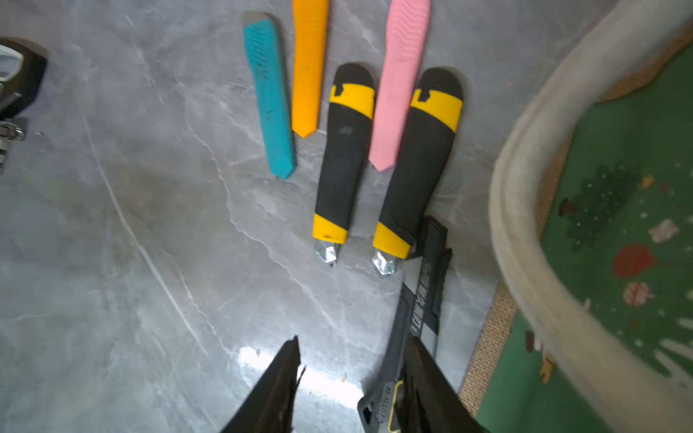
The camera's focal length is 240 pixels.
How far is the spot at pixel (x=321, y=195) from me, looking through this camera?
I'd say 7.9 inches.
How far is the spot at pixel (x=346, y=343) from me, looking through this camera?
I'd say 7.7 inches.
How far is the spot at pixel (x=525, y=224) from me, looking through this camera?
I'd say 2.9 inches.
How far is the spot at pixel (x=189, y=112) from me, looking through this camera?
I'd say 9.8 inches.
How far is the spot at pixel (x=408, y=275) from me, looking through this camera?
I'd say 7.2 inches.
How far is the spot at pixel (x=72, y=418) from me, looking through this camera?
I'd say 9.2 inches.
